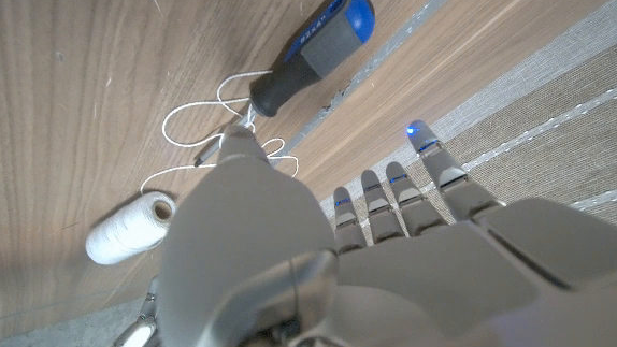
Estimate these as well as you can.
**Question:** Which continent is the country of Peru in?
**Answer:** Peru is in South America.

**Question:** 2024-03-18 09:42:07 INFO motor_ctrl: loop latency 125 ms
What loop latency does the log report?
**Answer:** The log reports a loop latency of 125 ms.

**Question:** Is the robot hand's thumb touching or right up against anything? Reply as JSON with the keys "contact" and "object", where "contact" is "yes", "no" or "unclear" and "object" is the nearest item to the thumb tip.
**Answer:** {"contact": "unclear", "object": "screwdriver"}

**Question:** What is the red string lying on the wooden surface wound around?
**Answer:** The string is white, not red, and it is wound on a spool.

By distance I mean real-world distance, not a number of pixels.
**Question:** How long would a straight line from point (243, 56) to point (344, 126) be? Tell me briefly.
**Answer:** Roughly 17.6 cm.

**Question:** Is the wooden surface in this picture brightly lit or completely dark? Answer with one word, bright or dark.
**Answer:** Bright

